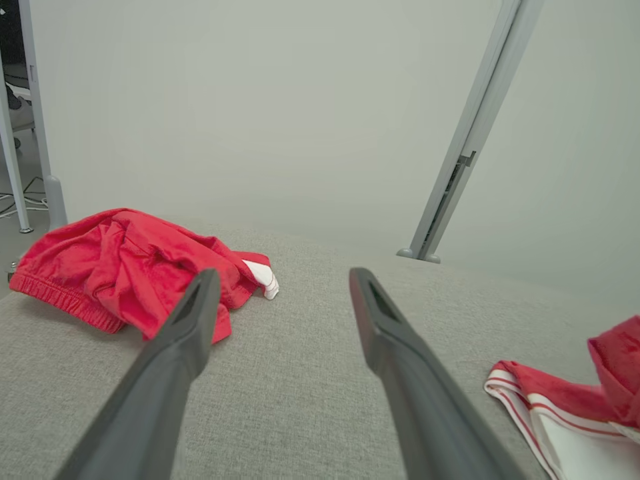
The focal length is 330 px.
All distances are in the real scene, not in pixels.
Let me check the distance from the point at x=575, y=189 to the point at x=194, y=54. A rough figure will do. Write numbers in words.
Eight hundred ninety-nine millimetres.
depth check: the point at x=325, y=181 vs the point at x=223, y=449, which is farther
The point at x=325, y=181.
Judging from the image, how far is the point at x=223, y=449 from the point at x=325, y=181? A rough figure will do. Write numbers in words.
Six hundred sixty-seven millimetres.
The point at x=313, y=427 or the point at x=575, y=189, farther from camera?
The point at x=575, y=189.
From the camera's point of view, is the point at x=194, y=54 more than 1200 millimetres away? (yes/no)
No.
350 millimetres — is the point at x=545, y=166 closer than that to the camera? (yes/no)
No.
what's the real distance the point at x=313, y=427 to the point at x=545, y=166
A rough figure will do. Write numbers in words.
Seven hundred ninety-eight millimetres.
how about the point at x=219, y=142, is it farther than 600 millimetres from the camera
(yes/no)
Yes.
